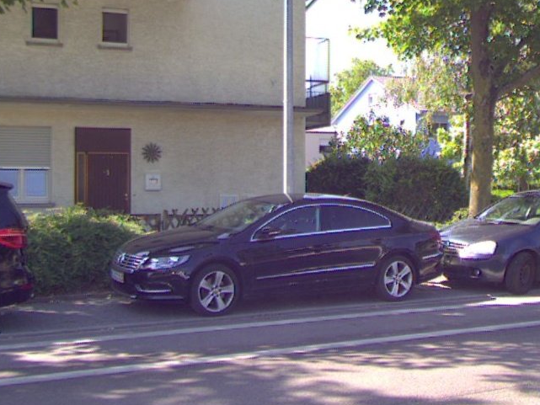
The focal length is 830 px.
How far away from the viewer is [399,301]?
10857 mm

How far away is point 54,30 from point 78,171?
14.5ft

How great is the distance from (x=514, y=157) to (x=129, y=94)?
30078 mm

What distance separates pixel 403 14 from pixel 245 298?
9484mm

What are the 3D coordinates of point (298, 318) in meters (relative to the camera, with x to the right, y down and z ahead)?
(0.33, 1.27, 9.56)

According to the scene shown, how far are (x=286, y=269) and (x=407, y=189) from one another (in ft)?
31.1

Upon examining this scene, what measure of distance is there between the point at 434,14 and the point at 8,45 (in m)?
9.56

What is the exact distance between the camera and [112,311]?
32.6ft

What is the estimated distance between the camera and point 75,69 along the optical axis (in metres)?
19.4

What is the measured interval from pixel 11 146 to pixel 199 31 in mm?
5174

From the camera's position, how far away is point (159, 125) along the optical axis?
66.1ft

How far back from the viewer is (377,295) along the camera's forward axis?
1138 cm

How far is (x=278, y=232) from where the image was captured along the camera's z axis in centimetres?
1052

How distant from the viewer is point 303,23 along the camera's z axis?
2132 cm

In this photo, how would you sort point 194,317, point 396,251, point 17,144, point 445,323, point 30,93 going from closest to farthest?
point 445,323 → point 194,317 → point 396,251 → point 30,93 → point 17,144

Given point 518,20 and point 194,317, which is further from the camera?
point 518,20

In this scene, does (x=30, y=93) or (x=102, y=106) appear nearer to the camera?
(x=30, y=93)

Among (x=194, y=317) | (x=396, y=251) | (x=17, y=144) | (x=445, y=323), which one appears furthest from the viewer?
(x=17, y=144)

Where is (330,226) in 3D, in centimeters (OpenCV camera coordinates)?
(80, 30, 1089)

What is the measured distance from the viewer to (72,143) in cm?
1949

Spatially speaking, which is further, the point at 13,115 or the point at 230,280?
the point at 13,115

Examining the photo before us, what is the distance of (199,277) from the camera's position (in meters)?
10.1

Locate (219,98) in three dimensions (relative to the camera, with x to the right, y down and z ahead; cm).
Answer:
(-118, -235, 1941)
